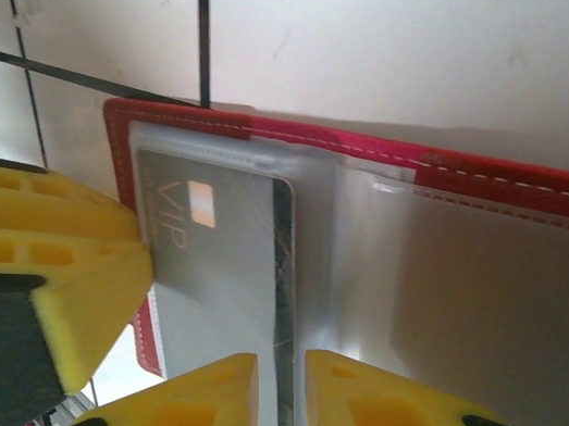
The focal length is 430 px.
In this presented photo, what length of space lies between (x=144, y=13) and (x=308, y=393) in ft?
0.335

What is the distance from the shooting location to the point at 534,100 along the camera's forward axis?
0.218 ft

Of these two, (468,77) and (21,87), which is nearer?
(468,77)

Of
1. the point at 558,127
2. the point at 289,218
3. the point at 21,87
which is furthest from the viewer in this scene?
the point at 21,87

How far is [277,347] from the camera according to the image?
0.107 m

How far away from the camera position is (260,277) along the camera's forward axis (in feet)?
0.339

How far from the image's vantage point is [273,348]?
108 mm

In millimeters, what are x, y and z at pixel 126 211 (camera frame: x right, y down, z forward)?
(-51, -1, 136)

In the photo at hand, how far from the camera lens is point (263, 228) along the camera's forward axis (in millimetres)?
98

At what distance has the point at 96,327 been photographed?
108mm

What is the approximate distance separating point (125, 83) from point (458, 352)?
11.4cm

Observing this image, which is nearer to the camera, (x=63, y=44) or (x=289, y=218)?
(x=289, y=218)

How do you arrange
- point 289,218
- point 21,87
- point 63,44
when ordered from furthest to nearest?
1. point 21,87
2. point 63,44
3. point 289,218

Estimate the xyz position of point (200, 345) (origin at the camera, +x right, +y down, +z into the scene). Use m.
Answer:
(-0.025, 0.040, 0.129)

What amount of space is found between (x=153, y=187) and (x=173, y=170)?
1.1 centimetres

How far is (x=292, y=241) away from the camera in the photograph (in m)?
0.095

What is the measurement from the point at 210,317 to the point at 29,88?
122 millimetres

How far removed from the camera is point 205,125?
107 mm

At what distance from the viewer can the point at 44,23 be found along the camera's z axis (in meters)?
0.144

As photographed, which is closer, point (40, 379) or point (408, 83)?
point (408, 83)

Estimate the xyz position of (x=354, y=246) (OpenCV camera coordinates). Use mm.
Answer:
(15, 7, 91)

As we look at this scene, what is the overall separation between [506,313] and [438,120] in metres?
0.036

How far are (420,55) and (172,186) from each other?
69 mm
